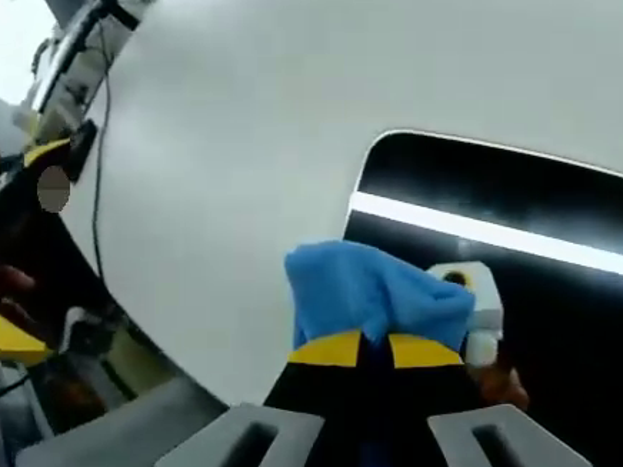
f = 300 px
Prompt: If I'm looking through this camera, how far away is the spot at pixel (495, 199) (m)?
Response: About 0.118 m

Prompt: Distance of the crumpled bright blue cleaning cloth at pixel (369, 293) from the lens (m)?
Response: About 0.116 m

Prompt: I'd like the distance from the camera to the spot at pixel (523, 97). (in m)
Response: About 0.120 m

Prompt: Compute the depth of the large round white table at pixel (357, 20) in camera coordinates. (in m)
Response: About 0.178 m

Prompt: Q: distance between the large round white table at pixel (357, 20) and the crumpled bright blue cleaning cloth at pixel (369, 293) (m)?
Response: About 0.188 m

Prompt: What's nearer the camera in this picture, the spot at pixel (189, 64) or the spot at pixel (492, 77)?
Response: The spot at pixel (492, 77)

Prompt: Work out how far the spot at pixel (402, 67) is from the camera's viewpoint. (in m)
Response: About 0.155 m

